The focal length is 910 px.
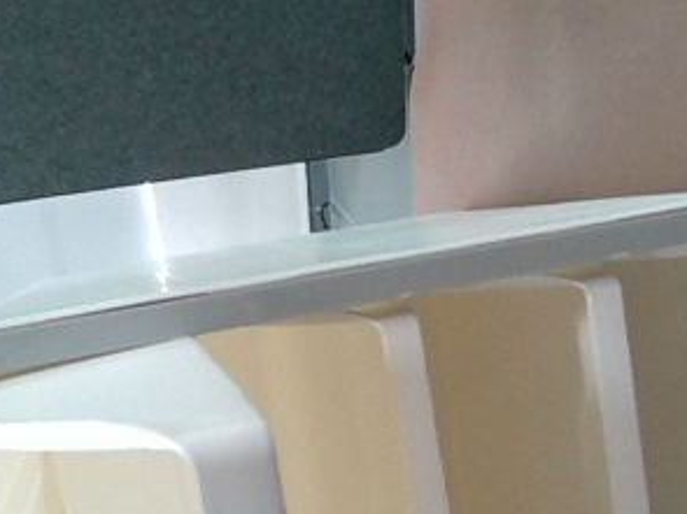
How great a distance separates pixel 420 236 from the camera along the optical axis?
1.101 feet

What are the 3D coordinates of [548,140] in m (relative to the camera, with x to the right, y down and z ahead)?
(0.113, -0.064, 0.500)

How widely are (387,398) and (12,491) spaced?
11.3cm

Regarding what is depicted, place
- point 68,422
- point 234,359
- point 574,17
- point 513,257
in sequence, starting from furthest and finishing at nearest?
point 574,17 > point 234,359 > point 513,257 > point 68,422

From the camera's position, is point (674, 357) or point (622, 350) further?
point (674, 357)

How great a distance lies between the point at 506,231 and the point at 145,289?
11.6 cm

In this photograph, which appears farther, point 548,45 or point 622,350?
point 548,45

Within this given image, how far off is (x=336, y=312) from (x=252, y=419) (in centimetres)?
13.2

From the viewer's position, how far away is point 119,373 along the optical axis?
210mm

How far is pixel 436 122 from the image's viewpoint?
2.207ft

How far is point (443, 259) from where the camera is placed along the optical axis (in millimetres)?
262

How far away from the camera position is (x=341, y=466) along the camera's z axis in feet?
0.955

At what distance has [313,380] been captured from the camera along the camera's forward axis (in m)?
0.289

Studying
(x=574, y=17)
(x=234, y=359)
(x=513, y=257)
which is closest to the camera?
(x=513, y=257)

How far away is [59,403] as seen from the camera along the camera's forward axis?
0.186 m

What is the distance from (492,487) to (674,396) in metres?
0.068

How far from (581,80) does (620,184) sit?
0.061 metres

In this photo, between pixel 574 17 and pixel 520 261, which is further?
pixel 574 17

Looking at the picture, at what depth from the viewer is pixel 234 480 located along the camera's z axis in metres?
0.137

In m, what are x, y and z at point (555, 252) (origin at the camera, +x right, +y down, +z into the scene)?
(0.063, -0.001, 0.271)

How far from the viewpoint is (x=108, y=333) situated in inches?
9.46

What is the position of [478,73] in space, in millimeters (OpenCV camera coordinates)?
(86, -117, 581)

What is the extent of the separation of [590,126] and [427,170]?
258 mm
